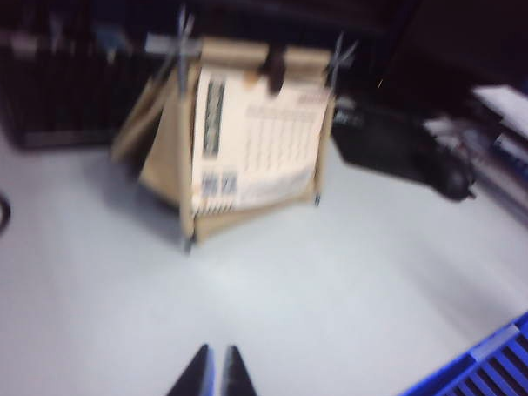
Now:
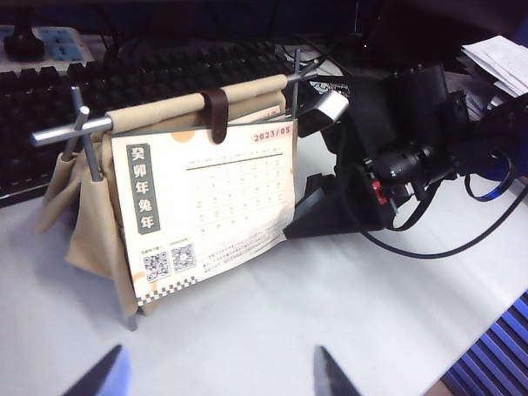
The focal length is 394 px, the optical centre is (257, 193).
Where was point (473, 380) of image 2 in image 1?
out of view
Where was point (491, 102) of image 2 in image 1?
[497, 139]
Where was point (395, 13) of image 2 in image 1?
[408, 55]
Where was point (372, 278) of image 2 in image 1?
[383, 267]
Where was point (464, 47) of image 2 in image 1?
[472, 91]
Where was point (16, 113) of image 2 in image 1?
[67, 78]
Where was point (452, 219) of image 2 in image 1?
[461, 235]
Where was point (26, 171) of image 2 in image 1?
[70, 123]
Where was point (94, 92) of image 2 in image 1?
[136, 76]
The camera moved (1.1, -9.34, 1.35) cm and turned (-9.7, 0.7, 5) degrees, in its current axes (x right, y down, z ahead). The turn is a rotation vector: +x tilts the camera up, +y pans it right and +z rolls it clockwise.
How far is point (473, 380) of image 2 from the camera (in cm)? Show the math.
In image 1: out of view, so can't triangulate
Depth ≈ 102.0 cm
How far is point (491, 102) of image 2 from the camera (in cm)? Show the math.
In image 1: (497, 139)
Lens distortion: small
With the camera's turn undone = (497, 139) rotated by (9.7, -0.7, -5) degrees = (492, 48)
Shift in y = 48 − 102 = -54 px
Pixels from centre = 48 − 193 = -145 px
Depth = (focal length × move down − pixels from centre × move ahead) / shift = (394 × (-9.34) − (-145) × 1.35) / (-54) = (-3679.96 − (-195.75)) / (-54) = -3484.21 / (-54) = 64.5 cm
